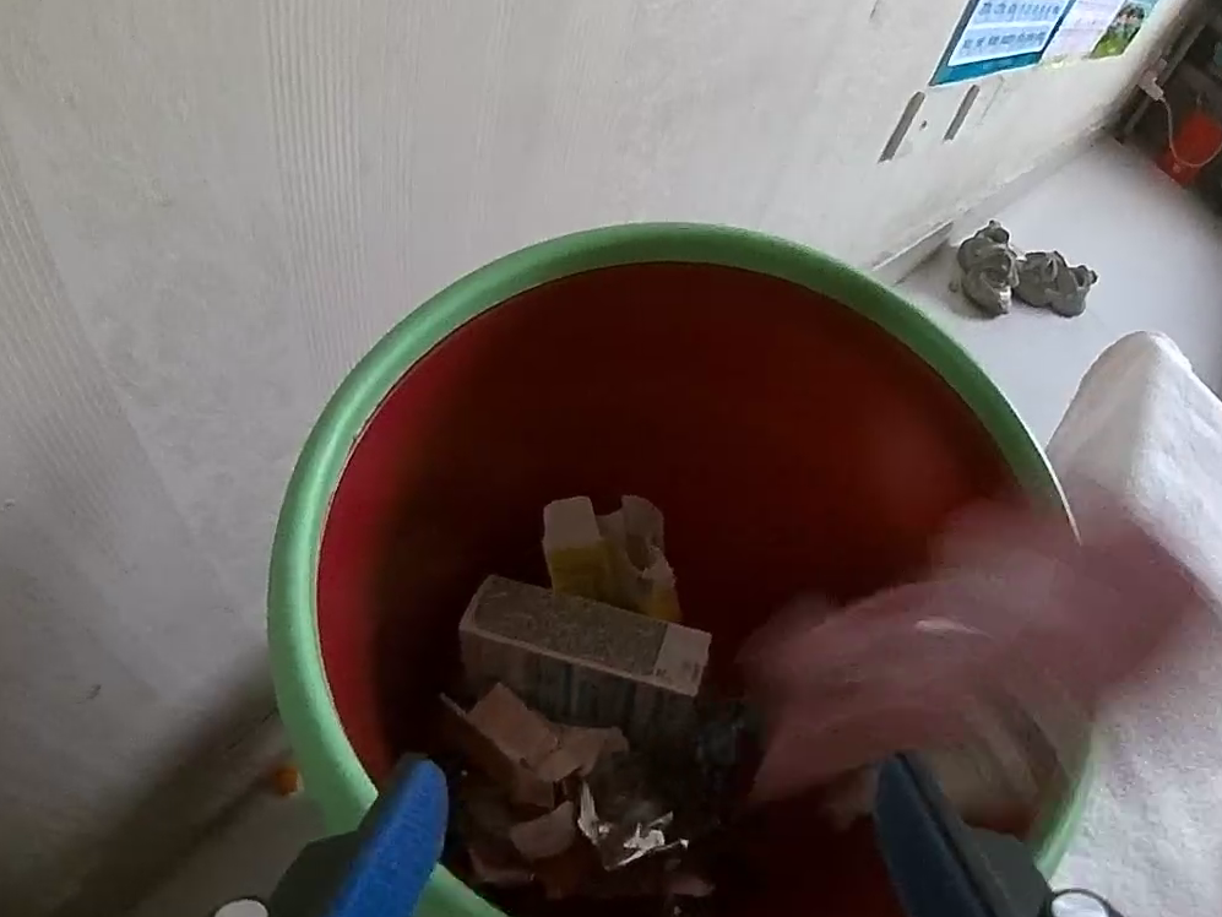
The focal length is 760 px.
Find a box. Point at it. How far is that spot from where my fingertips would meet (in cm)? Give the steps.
Where the fingertips would meet: at (663, 767), depth ≈ 13.1 cm
Box: at (584, 660), depth ≈ 32.3 cm
Ahead = object depth − fingertip depth = 32.3 − 13.1 = 19.2 cm
Right of the fingertips ≈ -3.5 cm
Down from the fingertips ≈ 0.4 cm
Distance = √(ahead² + right² + down²) = √(19.2² + (-3.5)² + 0.4²) = 19.5 cm
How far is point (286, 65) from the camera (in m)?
0.181
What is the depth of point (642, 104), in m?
0.338
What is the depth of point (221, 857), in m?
0.498
